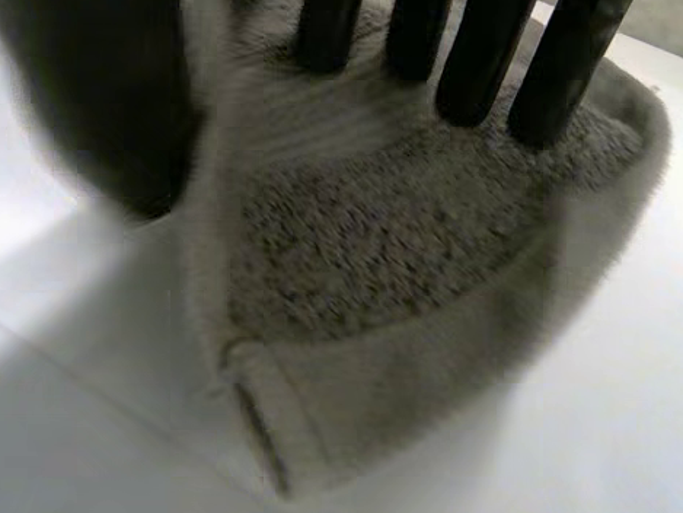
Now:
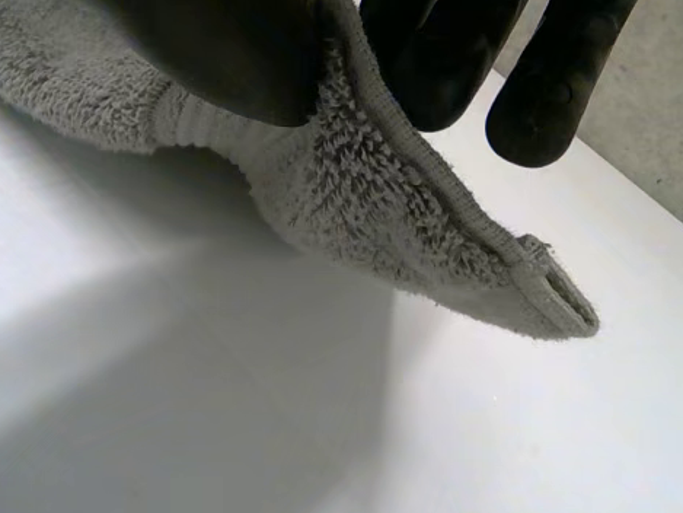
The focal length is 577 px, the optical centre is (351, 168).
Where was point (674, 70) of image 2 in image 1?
out of view
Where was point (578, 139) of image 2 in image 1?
[681, 58]
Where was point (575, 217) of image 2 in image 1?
out of view
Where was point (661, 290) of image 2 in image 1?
out of view
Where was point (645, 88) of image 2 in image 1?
out of view
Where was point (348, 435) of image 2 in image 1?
out of view
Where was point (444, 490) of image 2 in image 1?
out of view
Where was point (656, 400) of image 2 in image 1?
out of view
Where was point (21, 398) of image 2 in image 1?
out of view
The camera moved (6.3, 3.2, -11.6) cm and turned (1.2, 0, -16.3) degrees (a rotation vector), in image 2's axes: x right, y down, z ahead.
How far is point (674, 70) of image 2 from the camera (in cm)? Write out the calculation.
Same point in image 1: out of view, so can't triangulate
Depth by eye: about 57.5 cm
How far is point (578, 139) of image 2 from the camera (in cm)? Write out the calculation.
Same point in image 1: (681, 58)
Lens distortion: small
Without the rotation = (681, 58) rotated by (-1.2, 0, 16.3) degrees = (696, 167)
Disparity in x = 696 - 578 = 118 px
Pixels from centre = 696 - 351 = 345 px
Depth = (focal length * move right - pixels from centre * move ahead) / disparity = (577 * 6.3 - 345 * (-11.6)) / 118 = (3635.1 - (-4002)) / 118 = 7637.1 / 118 = 64.7 cm
